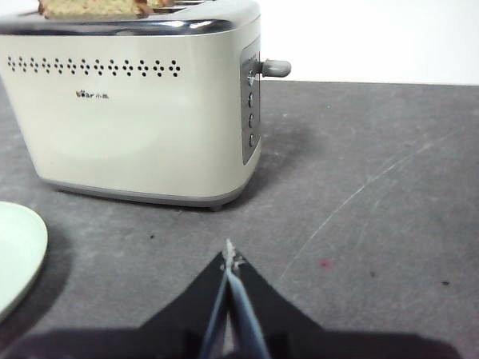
(1) Measured from the gripper fingertips, where does the toaster lever sit? Use centimeters and the camera axes x forward, y left, z up, and give x, y, z.
Solution: [22.0, -4.2, 14.6]
